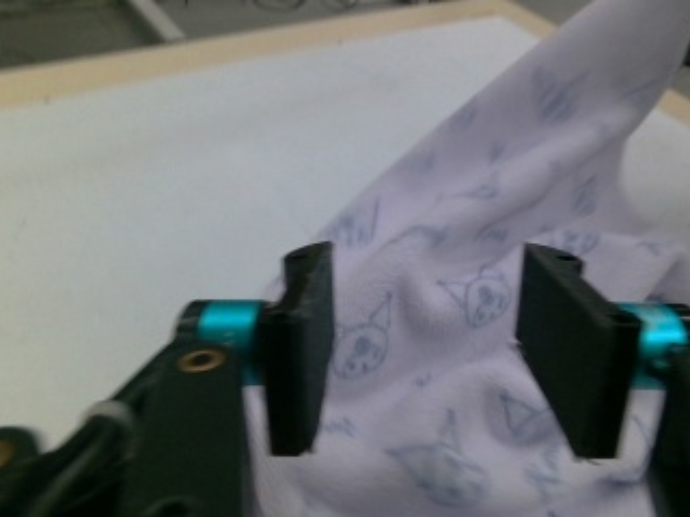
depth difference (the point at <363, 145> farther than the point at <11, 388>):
11.4 centimeters.
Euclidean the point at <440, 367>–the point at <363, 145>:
15.1 centimeters.
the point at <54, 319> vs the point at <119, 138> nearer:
The point at <54, 319>.
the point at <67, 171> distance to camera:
23.7 centimeters.
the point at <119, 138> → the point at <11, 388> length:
14.2 centimeters.
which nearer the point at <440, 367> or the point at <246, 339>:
The point at <246, 339>.
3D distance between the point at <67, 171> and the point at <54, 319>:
8.8 centimeters.
